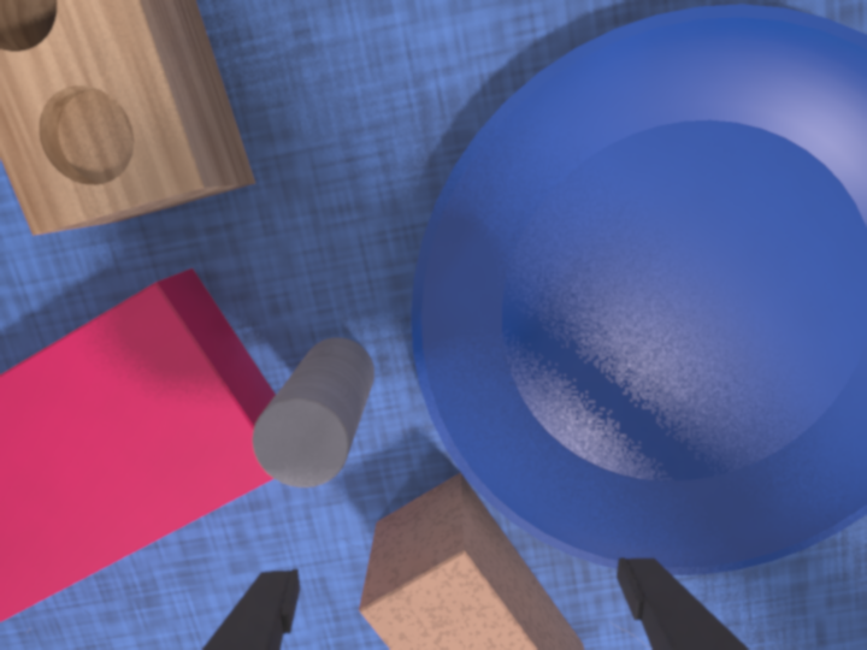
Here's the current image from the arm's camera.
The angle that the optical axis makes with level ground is 76°.
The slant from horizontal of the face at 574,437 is 0°.
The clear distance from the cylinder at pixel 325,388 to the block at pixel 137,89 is 7 centimetres.
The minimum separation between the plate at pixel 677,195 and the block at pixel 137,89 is 7 centimetres.
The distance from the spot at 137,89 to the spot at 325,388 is 11 centimetres.
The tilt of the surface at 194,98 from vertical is 0°.
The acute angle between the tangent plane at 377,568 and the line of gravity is 0°.
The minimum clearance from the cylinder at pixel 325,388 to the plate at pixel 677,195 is 2 centimetres.
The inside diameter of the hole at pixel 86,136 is 3 centimetres.
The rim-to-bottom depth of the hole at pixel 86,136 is 1 centimetre.
